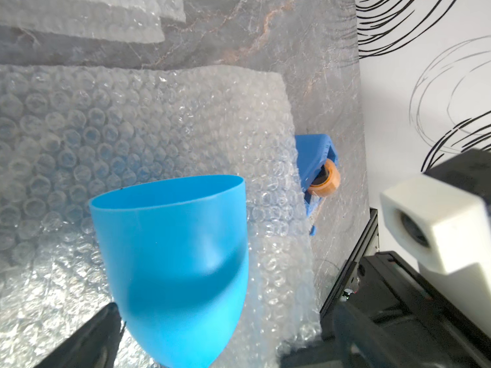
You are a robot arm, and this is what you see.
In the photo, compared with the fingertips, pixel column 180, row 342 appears lower.
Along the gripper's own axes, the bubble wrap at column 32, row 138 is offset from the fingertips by 10.0 centimeters left, 5.6 centimeters up and 4.9 centimeters forward.
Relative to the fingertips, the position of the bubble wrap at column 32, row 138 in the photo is higher.
